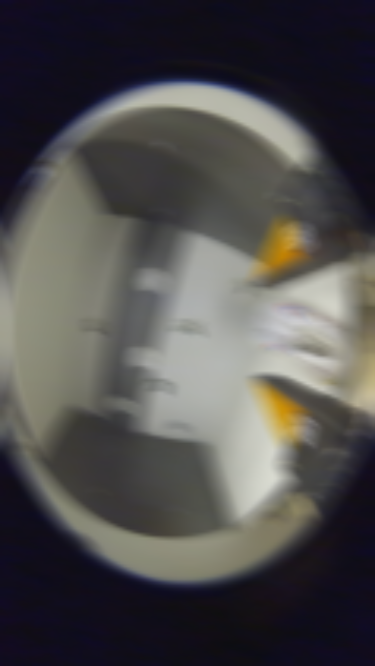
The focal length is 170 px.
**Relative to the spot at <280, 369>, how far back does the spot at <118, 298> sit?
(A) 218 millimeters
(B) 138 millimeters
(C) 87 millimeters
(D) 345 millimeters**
(C) 87 millimeters

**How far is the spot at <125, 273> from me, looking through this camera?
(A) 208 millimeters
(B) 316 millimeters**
(B) 316 millimeters

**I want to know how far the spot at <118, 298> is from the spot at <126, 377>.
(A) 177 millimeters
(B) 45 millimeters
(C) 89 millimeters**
(A) 177 millimeters

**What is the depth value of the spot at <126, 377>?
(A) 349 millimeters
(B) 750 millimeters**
(A) 349 millimeters

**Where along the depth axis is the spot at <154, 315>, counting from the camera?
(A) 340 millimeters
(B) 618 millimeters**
(A) 340 millimeters

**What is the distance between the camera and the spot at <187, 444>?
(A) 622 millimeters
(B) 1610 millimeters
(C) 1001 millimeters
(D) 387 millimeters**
(D) 387 millimeters

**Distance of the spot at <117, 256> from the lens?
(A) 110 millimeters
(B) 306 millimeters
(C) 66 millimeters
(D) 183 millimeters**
(B) 306 millimeters

